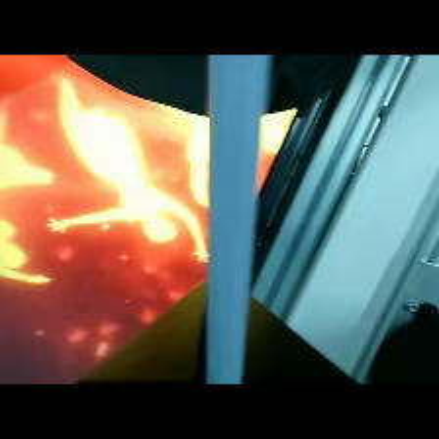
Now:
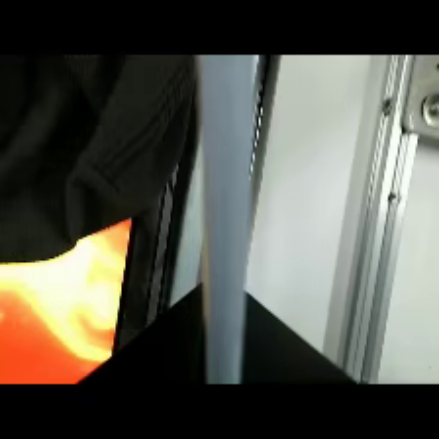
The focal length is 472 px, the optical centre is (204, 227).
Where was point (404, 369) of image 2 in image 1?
out of view
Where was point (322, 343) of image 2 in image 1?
[411, 238]
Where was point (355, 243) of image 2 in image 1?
out of view
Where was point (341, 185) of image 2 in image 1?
out of view
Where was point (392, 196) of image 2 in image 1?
out of view
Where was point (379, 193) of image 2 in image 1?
out of view
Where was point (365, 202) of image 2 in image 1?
out of view
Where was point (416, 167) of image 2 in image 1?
out of view
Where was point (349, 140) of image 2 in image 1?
out of view
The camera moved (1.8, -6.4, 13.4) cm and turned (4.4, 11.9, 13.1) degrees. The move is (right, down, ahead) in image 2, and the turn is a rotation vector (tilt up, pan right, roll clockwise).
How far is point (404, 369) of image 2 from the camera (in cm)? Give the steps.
In image 1: out of view, so can't triangulate
Depth by eye ≈ 31.8 cm
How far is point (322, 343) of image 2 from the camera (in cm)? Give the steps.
In image 1: (411, 238)
Lens distortion: small
With the camera's turn undone = (411, 238) rotated by (-4.4, -11.9, -13.1) degrees = (305, 239)
Parallax in y = 239 - 343 = -104 px
Pixels from centre = 239 - 227 = 12 px
Depth = (focal length × move down - pixels from centre × move ahead) / parallax = (472 × (-6.4) - 12 × 13.4) / (-104) = (-3020.8 - 160.8) / (-104) = -3181.6 / (-104) = 30.6 cm
